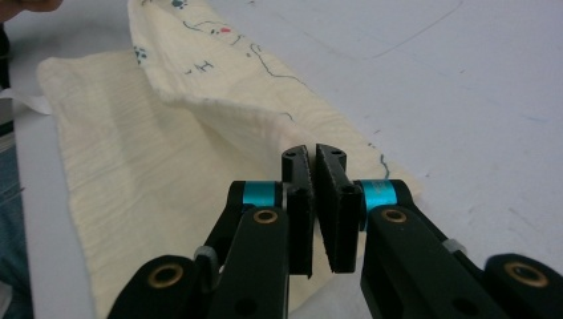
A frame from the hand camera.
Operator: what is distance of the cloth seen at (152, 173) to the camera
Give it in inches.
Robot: 7.8 inches.
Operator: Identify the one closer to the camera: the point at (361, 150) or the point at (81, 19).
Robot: The point at (361, 150).
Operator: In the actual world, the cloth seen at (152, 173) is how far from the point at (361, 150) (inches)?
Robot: 5.6 inches.
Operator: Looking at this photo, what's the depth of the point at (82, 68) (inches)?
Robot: 11.4 inches.
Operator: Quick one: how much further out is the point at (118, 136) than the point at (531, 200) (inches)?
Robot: 2.8 inches.
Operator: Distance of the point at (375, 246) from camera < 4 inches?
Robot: Yep.
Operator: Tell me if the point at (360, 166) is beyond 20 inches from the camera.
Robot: Nope.
